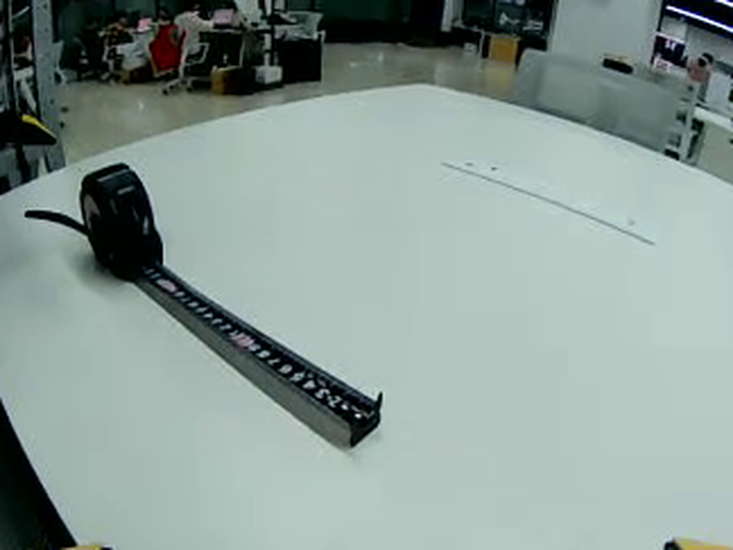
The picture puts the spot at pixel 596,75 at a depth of 110.1 centimetres.
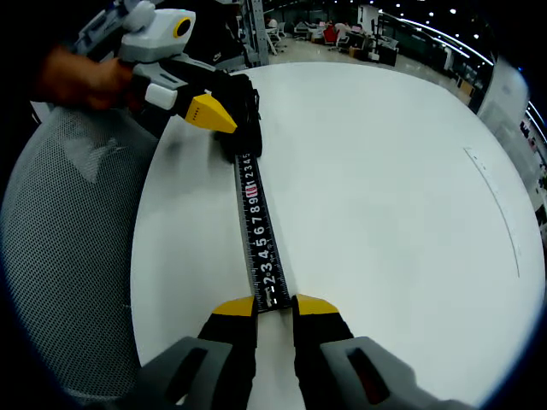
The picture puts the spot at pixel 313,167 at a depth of 18.7 centimetres.
